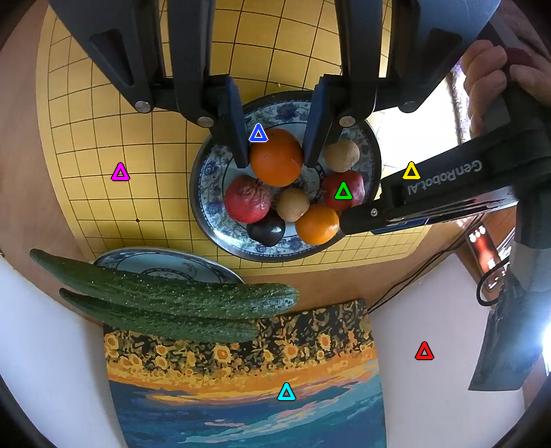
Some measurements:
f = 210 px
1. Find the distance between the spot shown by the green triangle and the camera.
143 mm.
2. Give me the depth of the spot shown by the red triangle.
313 mm.
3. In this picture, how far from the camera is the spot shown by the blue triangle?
128 mm.
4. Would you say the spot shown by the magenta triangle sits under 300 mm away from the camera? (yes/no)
Yes.
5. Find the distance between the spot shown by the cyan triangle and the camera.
259 mm.
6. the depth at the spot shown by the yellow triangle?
69 mm.
